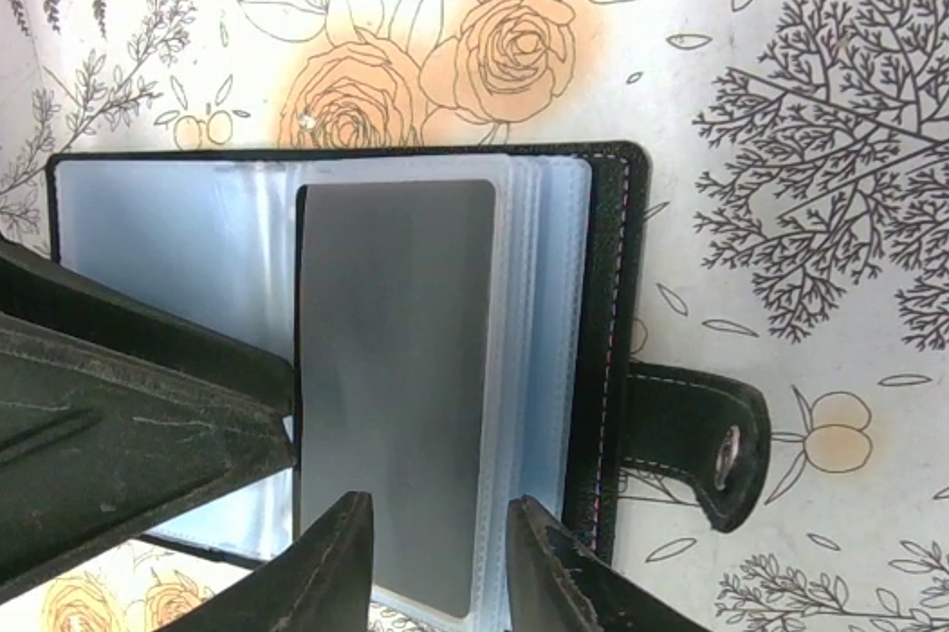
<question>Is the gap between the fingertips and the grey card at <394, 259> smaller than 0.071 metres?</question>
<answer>Yes.</answer>
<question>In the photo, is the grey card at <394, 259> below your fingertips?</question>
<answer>No.</answer>
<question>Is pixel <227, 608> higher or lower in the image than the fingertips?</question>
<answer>Lower.</answer>
